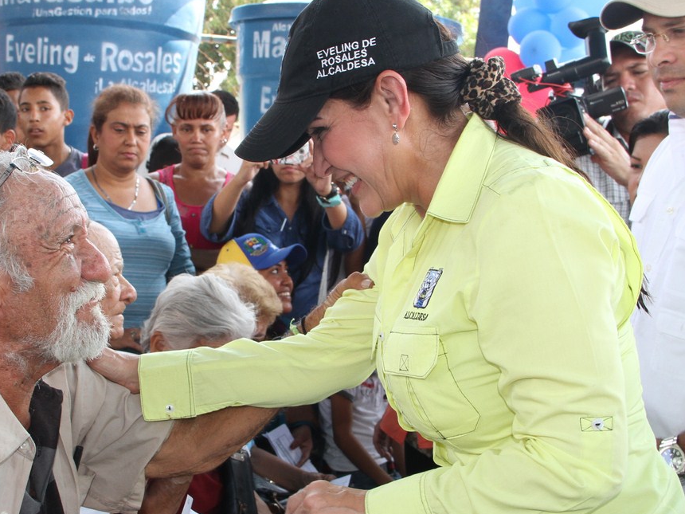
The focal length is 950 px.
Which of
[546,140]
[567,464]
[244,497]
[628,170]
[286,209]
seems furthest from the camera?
[286,209]

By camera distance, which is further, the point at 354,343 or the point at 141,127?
the point at 141,127

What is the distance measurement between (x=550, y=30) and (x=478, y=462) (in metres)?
5.73

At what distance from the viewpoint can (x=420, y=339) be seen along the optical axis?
5.48 ft

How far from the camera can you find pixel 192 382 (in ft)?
7.42

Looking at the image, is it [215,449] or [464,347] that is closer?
[464,347]

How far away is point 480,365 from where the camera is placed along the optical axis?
165cm

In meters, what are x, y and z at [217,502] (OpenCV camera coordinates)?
(-0.42, 0.82, 3.09)

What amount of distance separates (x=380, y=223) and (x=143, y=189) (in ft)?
4.43

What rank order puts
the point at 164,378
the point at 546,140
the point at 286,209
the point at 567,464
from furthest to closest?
the point at 286,209 > the point at 164,378 > the point at 546,140 > the point at 567,464

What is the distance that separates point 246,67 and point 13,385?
6.32 m

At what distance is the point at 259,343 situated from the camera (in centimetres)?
227

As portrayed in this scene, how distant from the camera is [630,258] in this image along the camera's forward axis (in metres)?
1.74

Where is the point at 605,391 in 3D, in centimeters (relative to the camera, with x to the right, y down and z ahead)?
(41, 21, 151)

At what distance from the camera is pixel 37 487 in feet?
6.71

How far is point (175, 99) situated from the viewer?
5635 millimetres

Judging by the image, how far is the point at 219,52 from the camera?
22.1 metres

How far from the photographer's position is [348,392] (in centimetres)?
466

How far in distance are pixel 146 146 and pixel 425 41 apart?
3315 millimetres

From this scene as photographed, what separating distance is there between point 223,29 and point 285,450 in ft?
65.2

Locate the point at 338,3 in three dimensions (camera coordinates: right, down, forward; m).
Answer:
(-0.01, -0.45, 1.72)

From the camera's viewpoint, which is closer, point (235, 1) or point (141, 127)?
point (141, 127)

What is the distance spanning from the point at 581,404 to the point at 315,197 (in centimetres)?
375
